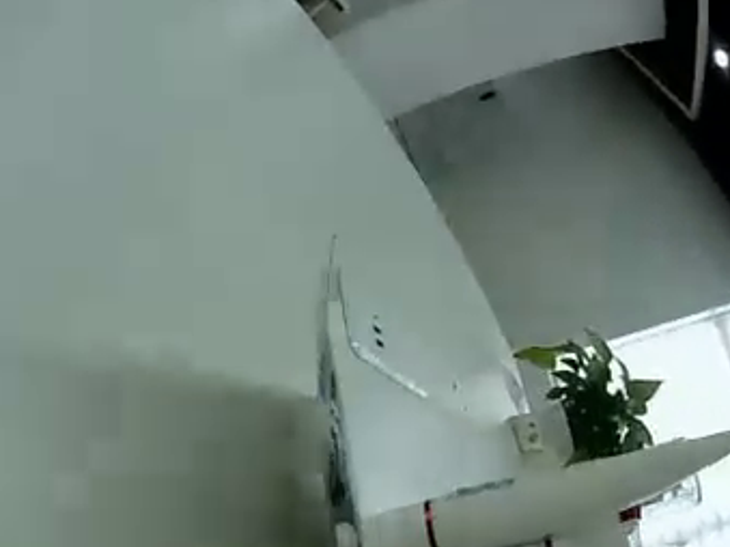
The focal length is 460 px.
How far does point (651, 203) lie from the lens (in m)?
2.415

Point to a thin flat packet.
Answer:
[334, 418]

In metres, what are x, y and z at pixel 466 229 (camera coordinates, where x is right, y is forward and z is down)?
(0.623, 2.800, -0.292)

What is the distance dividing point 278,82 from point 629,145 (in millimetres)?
3003

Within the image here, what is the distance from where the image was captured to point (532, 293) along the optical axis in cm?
247.7

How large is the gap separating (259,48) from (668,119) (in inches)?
130.21

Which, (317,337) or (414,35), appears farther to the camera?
(414,35)

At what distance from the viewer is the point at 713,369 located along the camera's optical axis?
192.7cm

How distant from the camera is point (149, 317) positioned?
0.131m

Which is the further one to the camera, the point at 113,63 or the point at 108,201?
the point at 113,63

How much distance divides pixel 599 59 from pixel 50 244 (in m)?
3.925

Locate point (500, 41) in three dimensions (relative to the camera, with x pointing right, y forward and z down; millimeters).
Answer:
(739, 2256, -1351)

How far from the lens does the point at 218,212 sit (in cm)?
19.6

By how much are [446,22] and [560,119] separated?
47.01 inches

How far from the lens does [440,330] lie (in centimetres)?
53.4

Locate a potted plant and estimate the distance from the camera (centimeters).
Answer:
(595, 393), 89.6 centimeters

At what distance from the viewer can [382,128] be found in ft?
2.728

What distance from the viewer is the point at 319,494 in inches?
6.76

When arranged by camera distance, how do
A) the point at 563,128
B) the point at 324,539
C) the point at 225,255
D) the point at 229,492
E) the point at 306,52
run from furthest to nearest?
the point at 563,128 → the point at 306,52 → the point at 225,255 → the point at 324,539 → the point at 229,492
